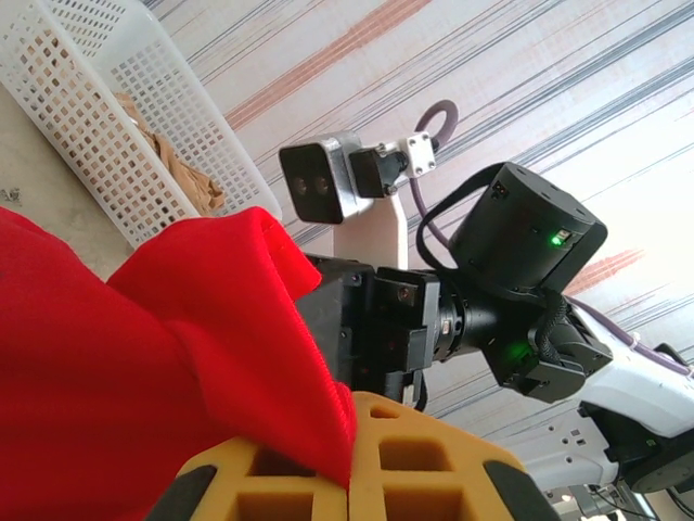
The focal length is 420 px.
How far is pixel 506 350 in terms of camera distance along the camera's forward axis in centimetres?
26.9

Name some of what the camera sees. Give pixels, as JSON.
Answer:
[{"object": "red t-shirt", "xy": [131, 370]}]

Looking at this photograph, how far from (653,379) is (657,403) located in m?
0.035

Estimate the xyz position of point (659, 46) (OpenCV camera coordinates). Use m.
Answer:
(0.466, -0.311, 0.615)

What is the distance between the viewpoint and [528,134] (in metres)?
0.663

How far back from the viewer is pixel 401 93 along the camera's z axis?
668 mm

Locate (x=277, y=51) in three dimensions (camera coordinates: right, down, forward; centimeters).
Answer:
(-10.5, -32.9, 67.1)

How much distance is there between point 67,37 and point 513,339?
43.0 centimetres

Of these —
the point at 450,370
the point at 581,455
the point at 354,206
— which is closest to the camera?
the point at 354,206

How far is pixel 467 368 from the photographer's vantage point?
75.5cm

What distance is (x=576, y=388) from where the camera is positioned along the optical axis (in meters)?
0.275

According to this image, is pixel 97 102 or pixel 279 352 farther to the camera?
pixel 97 102

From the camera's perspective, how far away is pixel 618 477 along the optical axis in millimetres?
421

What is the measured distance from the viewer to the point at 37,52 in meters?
0.375

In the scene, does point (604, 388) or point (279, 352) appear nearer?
point (279, 352)

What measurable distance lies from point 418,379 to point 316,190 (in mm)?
101

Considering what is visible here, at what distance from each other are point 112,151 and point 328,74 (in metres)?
0.385

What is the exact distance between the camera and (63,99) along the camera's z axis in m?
0.389
